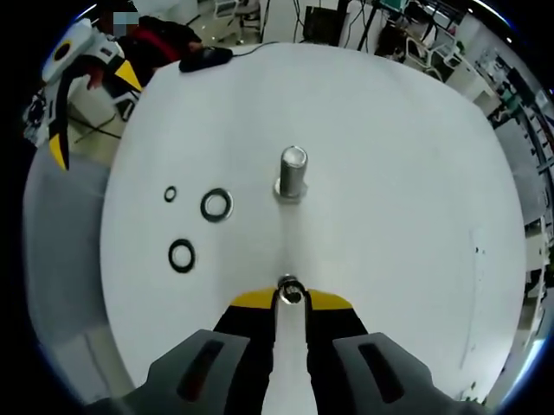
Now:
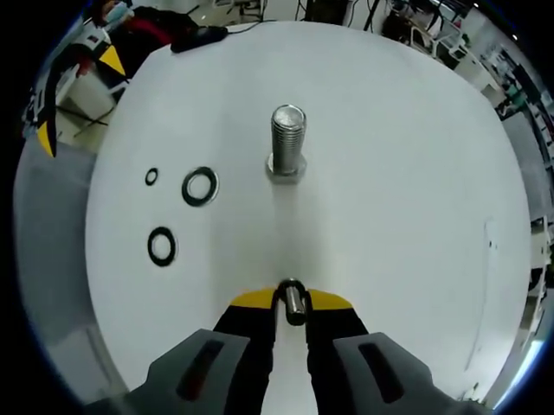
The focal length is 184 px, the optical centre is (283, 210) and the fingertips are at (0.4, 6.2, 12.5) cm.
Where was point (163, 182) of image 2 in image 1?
[181, 200]
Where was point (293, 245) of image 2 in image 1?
[295, 253]
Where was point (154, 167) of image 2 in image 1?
[172, 185]
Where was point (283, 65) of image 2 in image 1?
[287, 89]
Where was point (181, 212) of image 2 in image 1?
[200, 227]
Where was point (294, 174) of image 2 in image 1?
[297, 196]
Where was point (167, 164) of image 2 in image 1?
[183, 183]
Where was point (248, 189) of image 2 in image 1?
[258, 208]
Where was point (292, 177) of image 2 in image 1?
[295, 199]
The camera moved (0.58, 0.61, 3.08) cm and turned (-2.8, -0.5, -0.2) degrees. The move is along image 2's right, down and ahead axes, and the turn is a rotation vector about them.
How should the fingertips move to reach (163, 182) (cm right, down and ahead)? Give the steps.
Match in image 1: (181, 200)
Lens distortion: too large to triangulate
Depth: about 14.5 cm
Right of the camera: about -11.3 cm
Down from the camera: about -2.7 cm
Offset = (right, down, depth) - fingertips = (-11.3, -2.7, 14.5) - (0.4, 6.2, 12.5) = (-11.7, -8.9, 2.0) cm
Would closing now pinch that exact spot? no
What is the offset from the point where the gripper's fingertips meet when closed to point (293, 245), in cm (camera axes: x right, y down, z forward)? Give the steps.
Match in image 1: (295, 253)
Lens distortion: small
With the camera's turn undone = (295, 253) rotated by (2.8, 0.5, 0.2) degrees = (296, 244)
Disparity in x = 296 - 293 = 3 px, too small to triangulate
Depth: about 13.7 cm
Right of the camera = (x - centre x) * depth / focal length = (293 - 283) * 13.7 / 184 = 0.7 cm
Down from the camera = (y - centre y) * depth / focal length = (245 - 210) * 13.7 / 184 = 2.6 cm
Offset = (right, down, depth) - fingertips = (0.7, 2.6, 13.7) - (0.4, 6.2, 12.5) = (0.3, -3.6, 1.2) cm
Would closing now pinch that exact spot? no
